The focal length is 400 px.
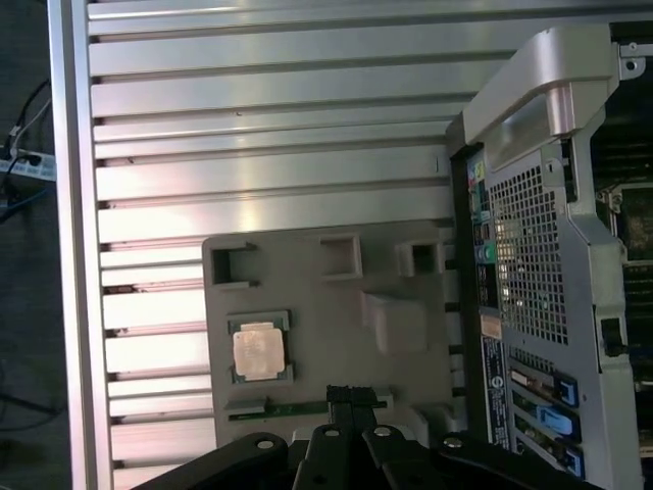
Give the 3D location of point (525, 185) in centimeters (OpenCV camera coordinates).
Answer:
(13.4, -4.4, 27.0)

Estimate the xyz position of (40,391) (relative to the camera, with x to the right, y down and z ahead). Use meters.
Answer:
(-0.831, 0.411, 1.159)

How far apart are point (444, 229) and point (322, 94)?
0.172m

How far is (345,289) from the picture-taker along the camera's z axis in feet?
1.210

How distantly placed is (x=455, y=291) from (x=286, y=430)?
0.652 ft

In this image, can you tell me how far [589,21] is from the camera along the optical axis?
0.388m

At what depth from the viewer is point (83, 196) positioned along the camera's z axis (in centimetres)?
37.2

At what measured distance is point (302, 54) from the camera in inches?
15.06

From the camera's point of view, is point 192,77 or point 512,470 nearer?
point 512,470

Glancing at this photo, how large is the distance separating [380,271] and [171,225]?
7.76 inches

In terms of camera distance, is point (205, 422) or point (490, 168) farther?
point (205, 422)

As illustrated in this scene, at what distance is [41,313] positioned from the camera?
116.4 centimetres

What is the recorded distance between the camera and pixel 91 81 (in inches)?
14.89

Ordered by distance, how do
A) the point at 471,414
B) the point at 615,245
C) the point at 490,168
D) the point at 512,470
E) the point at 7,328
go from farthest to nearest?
the point at 7,328 > the point at 471,414 > the point at 490,168 > the point at 615,245 > the point at 512,470

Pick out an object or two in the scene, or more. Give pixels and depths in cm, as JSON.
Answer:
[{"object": "grey tray", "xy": [306, 296], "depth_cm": 36.8}]

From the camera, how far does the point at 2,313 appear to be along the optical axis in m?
1.164

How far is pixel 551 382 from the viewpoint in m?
0.253

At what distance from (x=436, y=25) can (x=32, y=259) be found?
1268 millimetres
